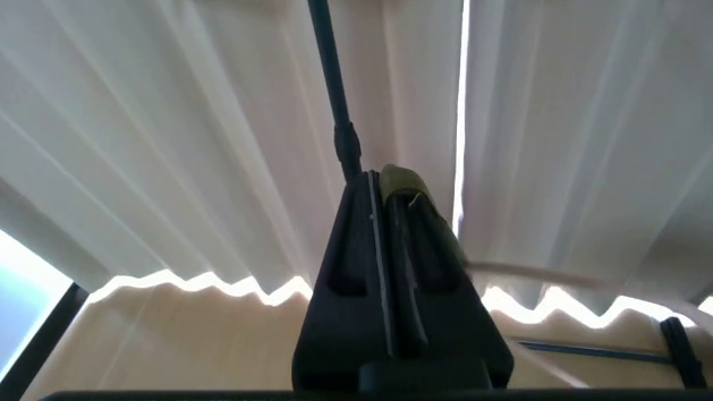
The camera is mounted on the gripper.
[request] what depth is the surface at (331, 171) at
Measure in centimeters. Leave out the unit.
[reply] 82.5
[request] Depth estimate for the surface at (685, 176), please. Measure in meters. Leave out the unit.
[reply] 0.643
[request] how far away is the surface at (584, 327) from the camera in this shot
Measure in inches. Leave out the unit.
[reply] 40.9
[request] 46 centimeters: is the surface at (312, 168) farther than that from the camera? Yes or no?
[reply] Yes
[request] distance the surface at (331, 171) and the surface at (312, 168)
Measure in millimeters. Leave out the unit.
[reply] 44
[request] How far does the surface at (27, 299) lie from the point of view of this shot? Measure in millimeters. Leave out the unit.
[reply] 1258
